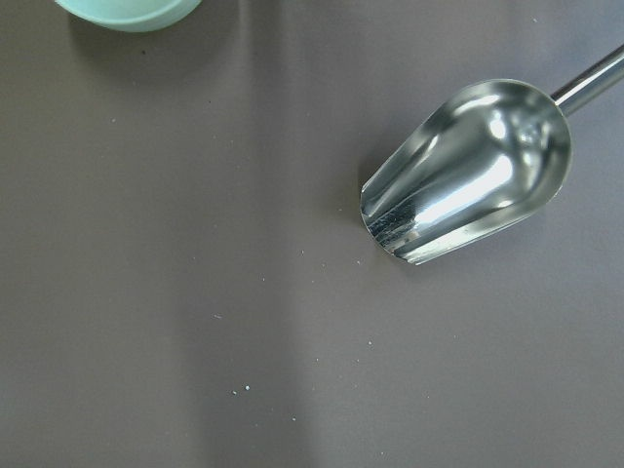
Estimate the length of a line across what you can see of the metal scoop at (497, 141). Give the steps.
Real size ≈ 9.7 cm
Opposite edges: (471, 85), (531, 214)
Size in pixels = √((531 − 471)² + (214 − 85)²) = 142 px
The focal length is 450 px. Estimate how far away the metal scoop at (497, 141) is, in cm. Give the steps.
Depth = focal length × real size / size in pixels = 450 × 9.7 / 142 = 30.7 cm
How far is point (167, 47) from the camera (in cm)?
35.1
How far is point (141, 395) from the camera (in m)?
0.359
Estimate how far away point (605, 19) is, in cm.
33.3
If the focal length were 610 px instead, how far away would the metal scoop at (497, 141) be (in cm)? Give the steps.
Depth = focal length × real size / size in pixels = 610 × 9.7 / 142 = 41.7 cm
